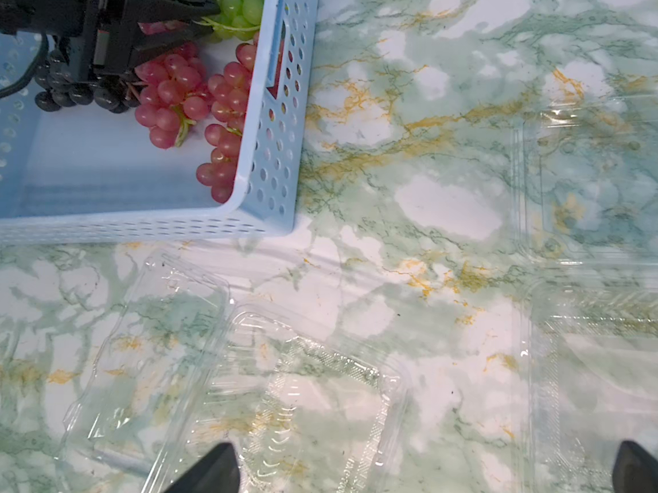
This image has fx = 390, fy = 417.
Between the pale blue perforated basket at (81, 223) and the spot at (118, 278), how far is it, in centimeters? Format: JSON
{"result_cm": 7.6}
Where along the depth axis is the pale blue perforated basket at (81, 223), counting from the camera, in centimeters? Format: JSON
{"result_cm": 32.4}
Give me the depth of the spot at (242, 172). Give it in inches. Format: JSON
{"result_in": 10.2}
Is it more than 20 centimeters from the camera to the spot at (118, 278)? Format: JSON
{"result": true}
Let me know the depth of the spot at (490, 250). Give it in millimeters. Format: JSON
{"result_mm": 262}
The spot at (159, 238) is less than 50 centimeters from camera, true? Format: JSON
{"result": true}
